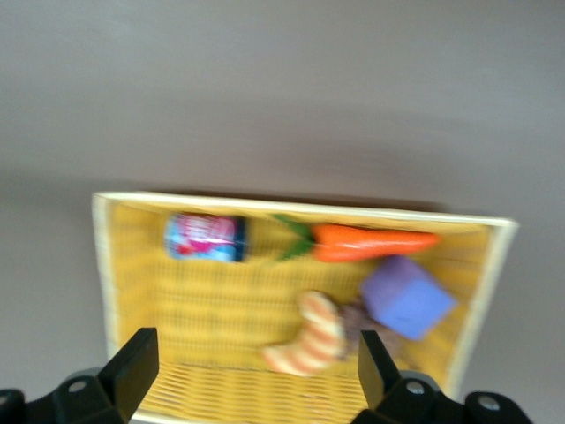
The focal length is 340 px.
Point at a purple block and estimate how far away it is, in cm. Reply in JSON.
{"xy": [406, 298], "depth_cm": 34.5}
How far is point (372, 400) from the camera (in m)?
0.122
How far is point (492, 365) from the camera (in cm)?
46.7
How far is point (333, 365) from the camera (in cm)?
44.3
